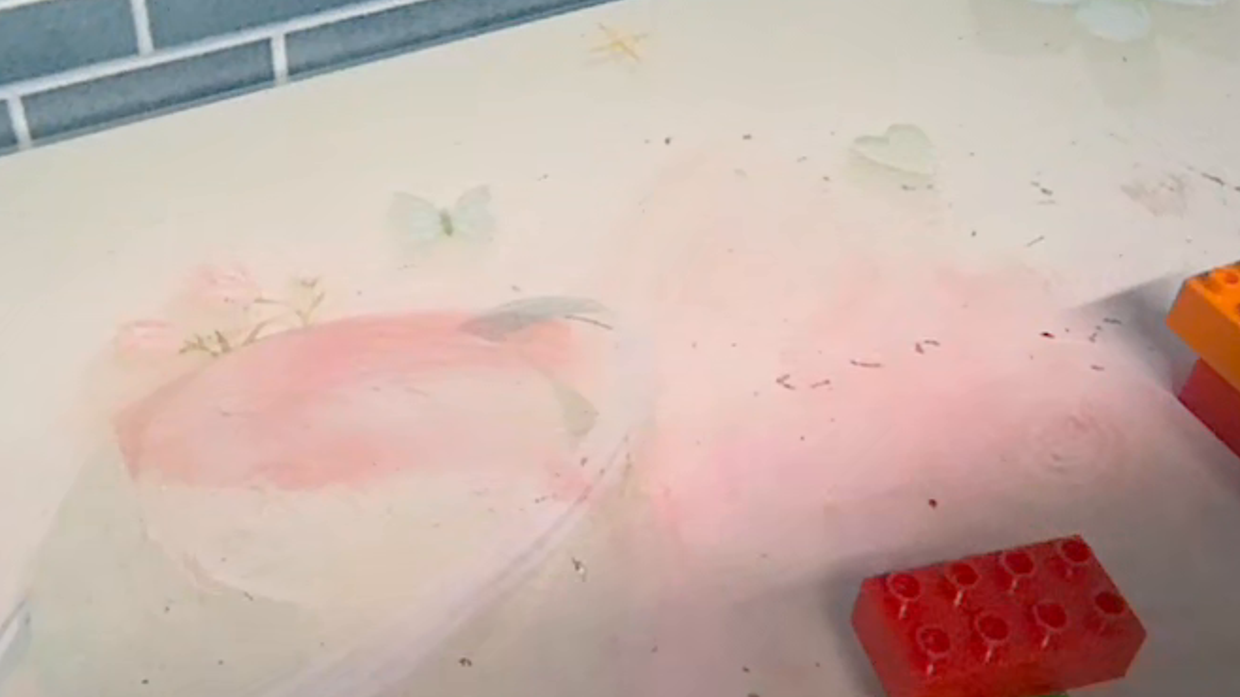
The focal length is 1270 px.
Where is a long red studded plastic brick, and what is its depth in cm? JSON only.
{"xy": [1011, 624], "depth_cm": 32.6}
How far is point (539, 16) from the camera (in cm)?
63.4
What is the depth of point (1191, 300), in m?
0.410
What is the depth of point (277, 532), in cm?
39.7
